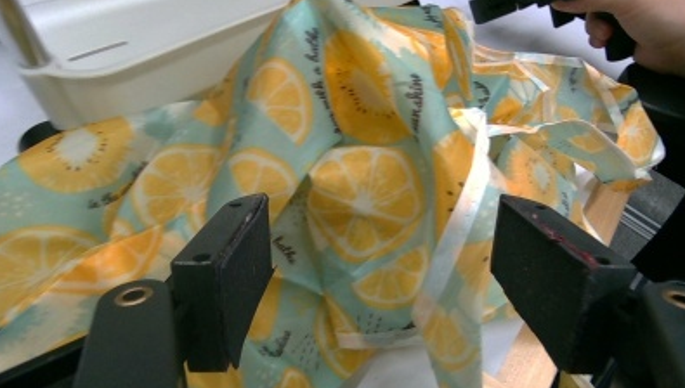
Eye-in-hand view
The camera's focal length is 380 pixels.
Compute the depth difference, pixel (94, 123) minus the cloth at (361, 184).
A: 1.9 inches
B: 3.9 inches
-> A
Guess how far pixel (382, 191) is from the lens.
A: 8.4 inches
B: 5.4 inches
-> B
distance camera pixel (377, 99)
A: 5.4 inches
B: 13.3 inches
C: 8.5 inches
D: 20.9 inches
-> A
